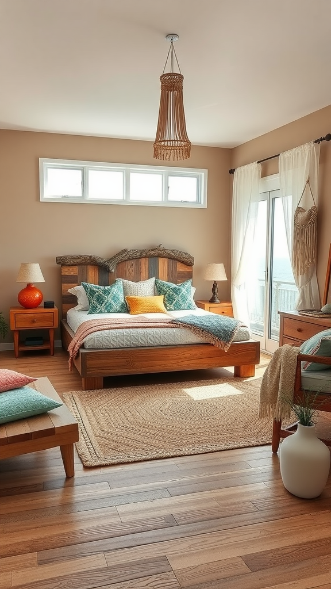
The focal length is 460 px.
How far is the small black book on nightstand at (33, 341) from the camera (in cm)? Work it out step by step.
Edge pixels: (24, 342), (43, 340)
Real size ≈ 22.9 cm
Apparent size = sqrt((43 - 24)^2 + (342 - 340)^2) = 19 px
Depth = focal length * real size / apparent size = 460 * 22.9 / 19 = 554.4 cm
